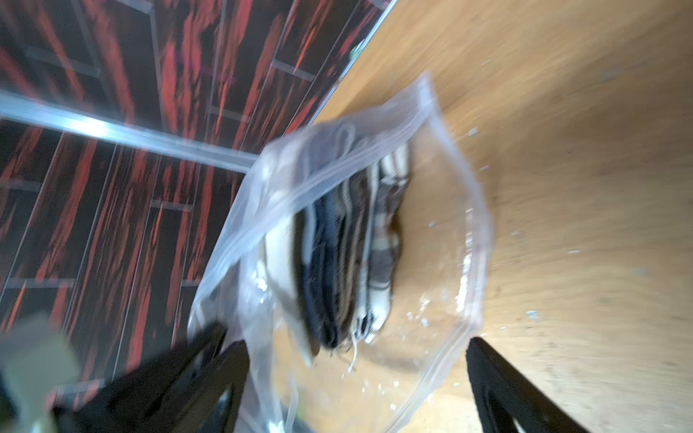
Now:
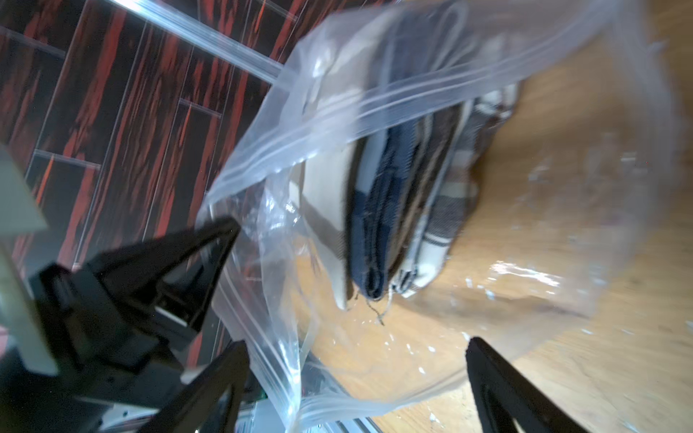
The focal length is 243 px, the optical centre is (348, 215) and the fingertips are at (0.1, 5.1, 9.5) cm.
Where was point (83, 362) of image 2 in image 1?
out of view
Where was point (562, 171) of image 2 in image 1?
[444, 217]
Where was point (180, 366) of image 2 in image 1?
out of view
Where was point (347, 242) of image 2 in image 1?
[302, 305]
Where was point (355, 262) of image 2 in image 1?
[312, 321]
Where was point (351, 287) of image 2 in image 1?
[315, 344]
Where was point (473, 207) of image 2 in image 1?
[398, 254]
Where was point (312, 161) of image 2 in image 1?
[269, 242]
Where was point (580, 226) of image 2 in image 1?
[463, 255]
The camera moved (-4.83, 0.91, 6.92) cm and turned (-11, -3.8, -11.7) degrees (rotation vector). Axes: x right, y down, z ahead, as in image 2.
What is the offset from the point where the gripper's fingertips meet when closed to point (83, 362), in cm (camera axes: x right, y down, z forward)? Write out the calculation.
In image 1: out of view, so can't triangulate
Depth ≈ 11.9 cm
Right of the camera ≈ -13.0 cm
Down from the camera ≈ 6.8 cm
Offset = (right, down, depth) − fingertips = (-13.0, 6.8, 11.9) − (0.1, 5.1, 9.5) = (-13.1, 1.7, 2.4) cm
Between the fingers? no
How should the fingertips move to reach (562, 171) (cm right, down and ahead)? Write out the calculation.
In image 1: (444, 217)
Lens distortion: small
Corrected for the turn = (444, 217) rotated by (11, 3.8, 11.7) degrees = (466, 192)
Parallax in x = 466 − 562 = -96 px
Pixels from centre = 466 − 348 = 118 px
Depth = (focal length × move right − pixels from centre × move ahead) / parallax = (243 × (-4.83) − 118 × 6.92) / (-96) = (-1173.69 − 816.56) / (-96) = -1990.25 / (-96) = 20.7 cm
Right of the camera ≈ 18.3 cm
Down from the camera ≈ -3.5 cm
Offset = (right, down, depth) − fingertips = (18.3, -3.5, 20.7) − (0.1, 5.1, 9.5) = (18.2, -8.6, 11.2) cm
Between the fingers? no
